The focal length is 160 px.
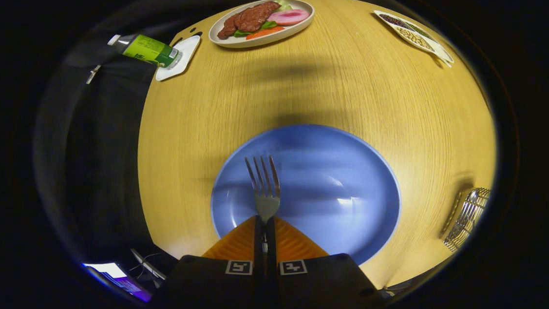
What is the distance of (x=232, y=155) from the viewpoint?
165mm

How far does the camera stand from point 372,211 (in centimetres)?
13.6

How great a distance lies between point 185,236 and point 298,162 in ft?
0.93

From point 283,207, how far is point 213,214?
0.284 ft

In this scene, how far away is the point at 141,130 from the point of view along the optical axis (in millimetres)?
314

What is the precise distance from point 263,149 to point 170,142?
210mm

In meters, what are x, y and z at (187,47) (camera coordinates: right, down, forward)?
(-0.209, -0.308, 0.263)

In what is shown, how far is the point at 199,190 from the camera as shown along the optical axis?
0.749 ft

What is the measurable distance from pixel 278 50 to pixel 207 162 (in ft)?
0.73

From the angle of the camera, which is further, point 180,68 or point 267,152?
point 180,68

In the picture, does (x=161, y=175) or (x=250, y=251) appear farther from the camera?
(x=161, y=175)

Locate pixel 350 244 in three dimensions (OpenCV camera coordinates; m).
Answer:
(0.090, 0.118, 0.141)

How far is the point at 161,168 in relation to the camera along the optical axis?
10.60 inches

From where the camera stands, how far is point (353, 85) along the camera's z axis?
0.16m

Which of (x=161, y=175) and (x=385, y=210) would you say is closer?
(x=385, y=210)

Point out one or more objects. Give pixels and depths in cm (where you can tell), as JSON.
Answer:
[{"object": "blue plate", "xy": [340, 209], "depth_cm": 15.3}, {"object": "wooden table", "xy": [340, 87], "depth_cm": 16.2}, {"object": "green-labelled bottle", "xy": [145, 49]}, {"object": "fork", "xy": [265, 184]}, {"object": "white coaster", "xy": [183, 58], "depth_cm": 26.2}]

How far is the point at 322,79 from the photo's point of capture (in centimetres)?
17.0

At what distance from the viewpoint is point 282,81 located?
18.7cm
